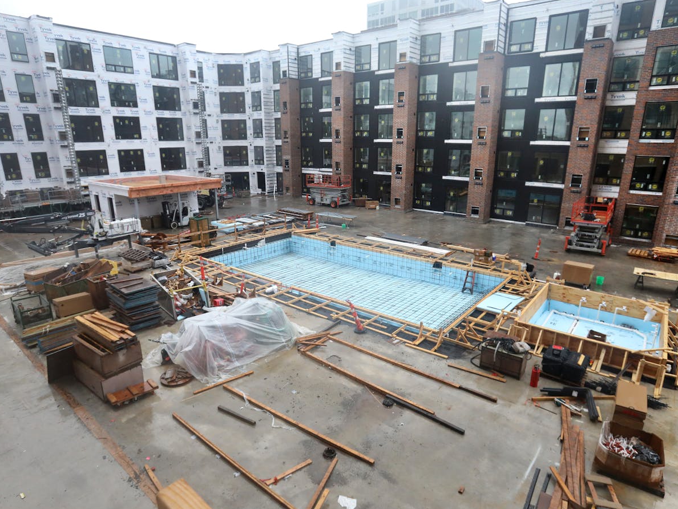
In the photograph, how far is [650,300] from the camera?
13.9m

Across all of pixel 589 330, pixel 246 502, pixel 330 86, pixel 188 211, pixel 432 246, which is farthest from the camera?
pixel 330 86

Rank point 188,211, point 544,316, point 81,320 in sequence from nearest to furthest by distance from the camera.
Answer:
point 81,320
point 544,316
point 188,211

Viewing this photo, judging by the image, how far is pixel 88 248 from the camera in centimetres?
2288

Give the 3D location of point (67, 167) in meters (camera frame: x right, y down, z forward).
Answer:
(-23.47, -7.49, 35.22)

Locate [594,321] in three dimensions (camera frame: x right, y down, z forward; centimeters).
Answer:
(961, 251, 1482)

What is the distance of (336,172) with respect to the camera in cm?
3968

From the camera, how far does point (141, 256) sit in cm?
1955

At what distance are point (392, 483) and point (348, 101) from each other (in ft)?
119

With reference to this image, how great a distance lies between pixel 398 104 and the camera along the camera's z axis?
34.3m

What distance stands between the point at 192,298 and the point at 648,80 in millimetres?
28439

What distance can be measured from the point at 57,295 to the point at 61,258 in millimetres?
9041

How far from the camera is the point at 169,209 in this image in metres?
28.6

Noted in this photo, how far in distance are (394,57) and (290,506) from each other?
36.5 m

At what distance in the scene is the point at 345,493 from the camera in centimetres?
695

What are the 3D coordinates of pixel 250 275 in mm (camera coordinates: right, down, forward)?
(-3928, 948, 17869)

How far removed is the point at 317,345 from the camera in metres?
12.1

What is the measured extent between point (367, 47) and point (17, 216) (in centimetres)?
3180

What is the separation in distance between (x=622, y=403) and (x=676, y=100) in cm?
2456

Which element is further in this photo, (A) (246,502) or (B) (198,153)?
(B) (198,153)

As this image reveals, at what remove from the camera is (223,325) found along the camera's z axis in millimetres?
11101

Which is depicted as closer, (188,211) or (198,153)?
(188,211)

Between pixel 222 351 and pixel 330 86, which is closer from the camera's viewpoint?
pixel 222 351
